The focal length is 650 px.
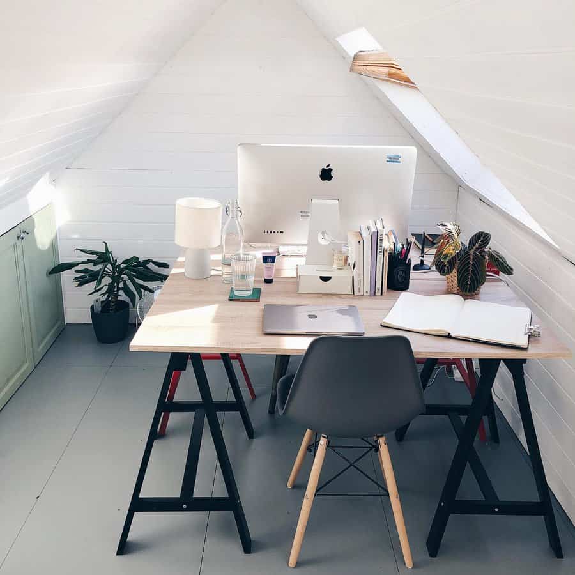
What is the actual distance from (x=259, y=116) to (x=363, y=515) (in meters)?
2.50

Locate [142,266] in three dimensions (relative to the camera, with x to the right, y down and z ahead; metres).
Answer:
(-0.94, -0.13, 4.19)

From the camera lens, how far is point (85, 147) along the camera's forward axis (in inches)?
159

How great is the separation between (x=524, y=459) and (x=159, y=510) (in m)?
1.69

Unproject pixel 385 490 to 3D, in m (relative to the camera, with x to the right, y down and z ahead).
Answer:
(0.42, 0.87, 2.78)

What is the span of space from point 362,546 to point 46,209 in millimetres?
2762

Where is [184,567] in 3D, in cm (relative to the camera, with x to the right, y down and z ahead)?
(-38, 103, 237)

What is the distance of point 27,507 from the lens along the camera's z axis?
104 inches

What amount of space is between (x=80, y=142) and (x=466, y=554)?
9.62 feet

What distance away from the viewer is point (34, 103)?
191 cm

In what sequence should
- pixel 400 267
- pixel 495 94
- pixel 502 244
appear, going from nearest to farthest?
pixel 495 94
pixel 400 267
pixel 502 244

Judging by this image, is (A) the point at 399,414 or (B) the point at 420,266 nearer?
(A) the point at 399,414

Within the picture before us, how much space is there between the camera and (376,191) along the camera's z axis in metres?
2.80

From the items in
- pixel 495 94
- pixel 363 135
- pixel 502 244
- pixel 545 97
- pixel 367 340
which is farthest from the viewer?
pixel 363 135

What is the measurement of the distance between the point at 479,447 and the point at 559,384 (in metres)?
0.58

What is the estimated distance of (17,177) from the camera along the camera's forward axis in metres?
2.91

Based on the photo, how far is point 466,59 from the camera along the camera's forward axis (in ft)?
4.68

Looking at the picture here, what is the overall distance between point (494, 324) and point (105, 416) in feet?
6.61

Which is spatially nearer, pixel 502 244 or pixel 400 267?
pixel 400 267

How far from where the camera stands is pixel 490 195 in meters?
3.43

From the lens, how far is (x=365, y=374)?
2070 mm

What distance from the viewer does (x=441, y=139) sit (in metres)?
3.64
